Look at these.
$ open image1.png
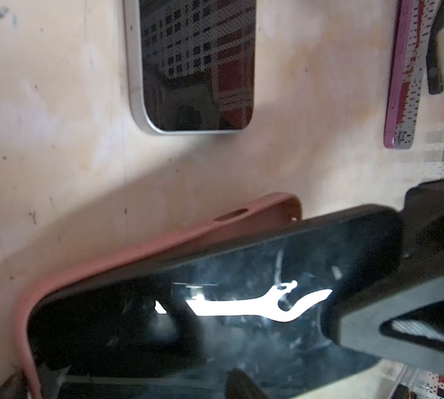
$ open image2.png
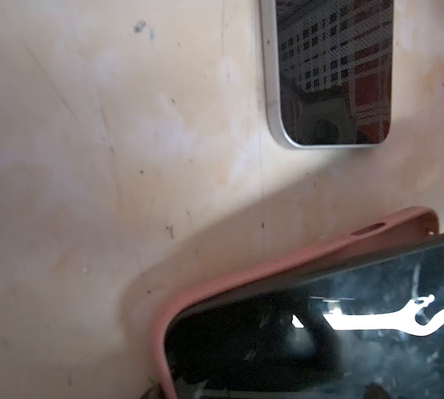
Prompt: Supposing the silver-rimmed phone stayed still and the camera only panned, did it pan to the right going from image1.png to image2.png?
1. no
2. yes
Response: 1.

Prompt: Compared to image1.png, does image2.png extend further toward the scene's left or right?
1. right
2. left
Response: 2.

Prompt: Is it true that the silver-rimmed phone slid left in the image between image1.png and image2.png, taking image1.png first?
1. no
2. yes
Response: 1.

